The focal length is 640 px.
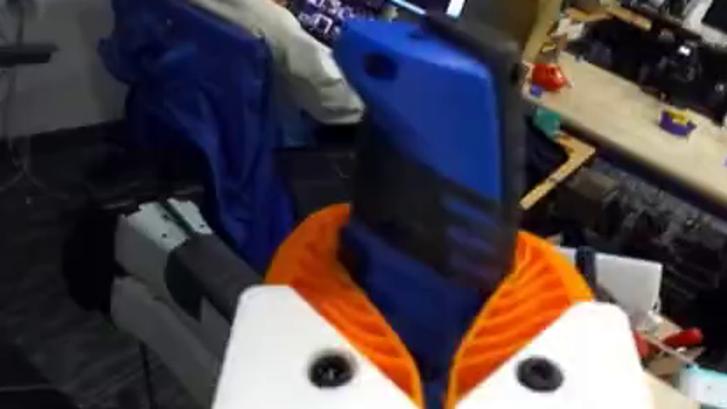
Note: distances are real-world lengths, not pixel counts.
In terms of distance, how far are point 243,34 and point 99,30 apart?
1127mm

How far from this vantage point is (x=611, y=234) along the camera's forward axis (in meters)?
2.741

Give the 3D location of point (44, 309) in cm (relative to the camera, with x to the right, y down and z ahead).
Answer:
(-89.0, 29.7, 188.0)

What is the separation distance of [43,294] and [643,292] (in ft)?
5.391

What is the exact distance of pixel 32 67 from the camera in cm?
227.2

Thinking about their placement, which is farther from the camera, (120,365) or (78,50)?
(78,50)

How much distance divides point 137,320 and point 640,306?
861 millimetres

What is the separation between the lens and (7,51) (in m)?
1.139

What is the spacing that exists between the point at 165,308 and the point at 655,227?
273.6 centimetres

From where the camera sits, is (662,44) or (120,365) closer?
(120,365)

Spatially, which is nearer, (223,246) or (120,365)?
(223,246)

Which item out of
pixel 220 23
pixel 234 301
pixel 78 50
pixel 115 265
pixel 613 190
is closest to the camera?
pixel 234 301

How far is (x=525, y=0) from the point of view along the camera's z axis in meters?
2.230

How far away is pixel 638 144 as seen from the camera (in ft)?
6.910

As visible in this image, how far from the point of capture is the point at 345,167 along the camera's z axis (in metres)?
1.149

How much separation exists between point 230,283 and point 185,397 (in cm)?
137.6

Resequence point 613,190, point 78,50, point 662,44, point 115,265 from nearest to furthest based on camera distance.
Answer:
point 115,265 → point 78,50 → point 613,190 → point 662,44

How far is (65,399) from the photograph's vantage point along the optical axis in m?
1.635

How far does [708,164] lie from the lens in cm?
215.0

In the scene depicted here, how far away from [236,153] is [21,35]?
1.038m

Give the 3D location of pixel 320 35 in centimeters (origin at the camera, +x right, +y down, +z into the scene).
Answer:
(-12.9, -51.8, 198.5)

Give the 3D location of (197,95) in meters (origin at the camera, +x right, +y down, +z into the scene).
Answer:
(-0.406, -0.269, 1.621)

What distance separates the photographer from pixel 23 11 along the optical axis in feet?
7.036
